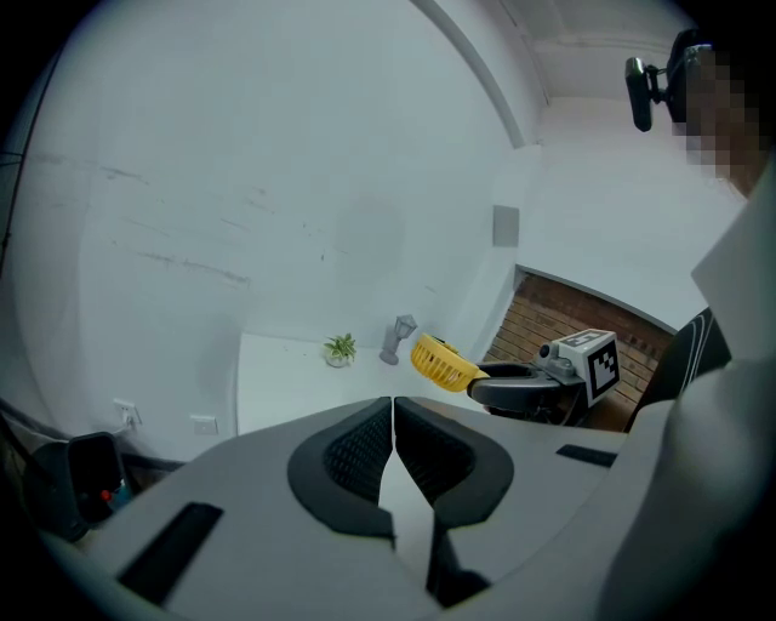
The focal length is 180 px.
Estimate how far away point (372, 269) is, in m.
0.565
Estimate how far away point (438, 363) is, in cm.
18.4
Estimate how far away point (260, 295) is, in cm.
40.1
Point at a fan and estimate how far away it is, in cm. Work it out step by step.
Location: (441, 363)
Opposite edges: (414, 346), (470, 383)
Span in pixels = sqrt((470 - 414)^2 + (383 - 346)^2) = 67 px
Physical span ≈ 7.4 cm
Distance = focal length * physical span / span in pixels = 180 * 7.4 / 67 = 19.9 cm
